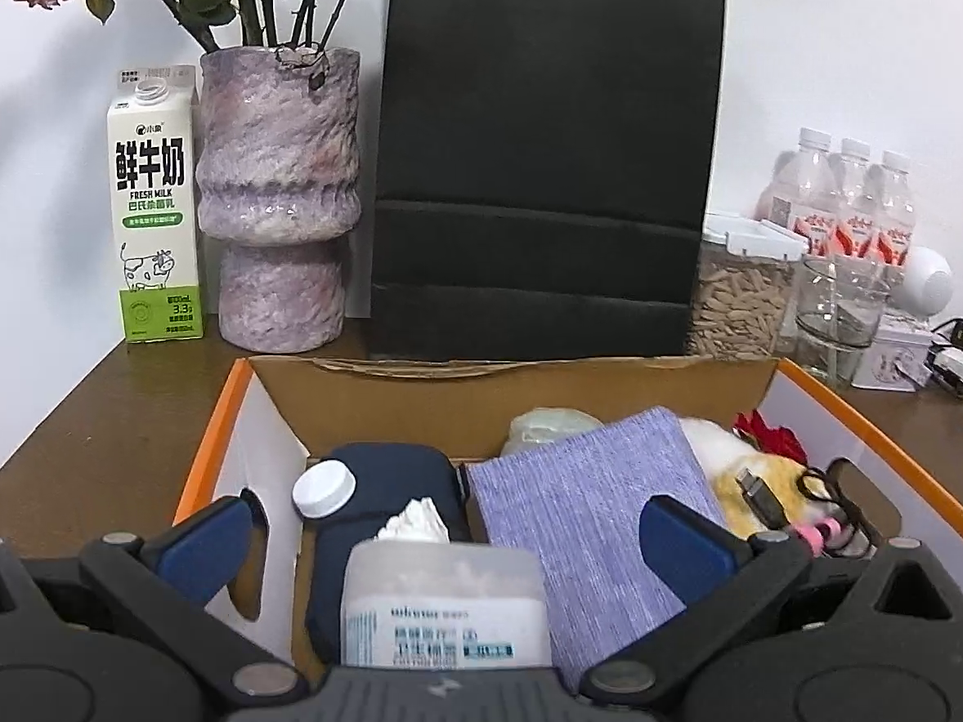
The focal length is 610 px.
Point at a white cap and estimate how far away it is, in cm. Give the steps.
Position in the image: (323, 488)
Edge pixels: (295, 506), (350, 472)
Span in the image = √((350 - 295)² + (506 - 472)²) = 65 px
True span ≈ 3.0 cm
Depth = focal length × true span / span in the image = 610 × 3.0 / 65 = 28.2 cm
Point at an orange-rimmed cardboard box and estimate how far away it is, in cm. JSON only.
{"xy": [223, 425], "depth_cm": 24.9}
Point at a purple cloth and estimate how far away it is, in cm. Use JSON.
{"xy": [599, 523], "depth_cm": 23.9}
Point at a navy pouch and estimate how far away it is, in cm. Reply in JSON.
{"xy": [387, 483], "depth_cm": 28.8}
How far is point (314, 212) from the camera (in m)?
0.436
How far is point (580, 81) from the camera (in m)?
0.407
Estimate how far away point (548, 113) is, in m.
0.418
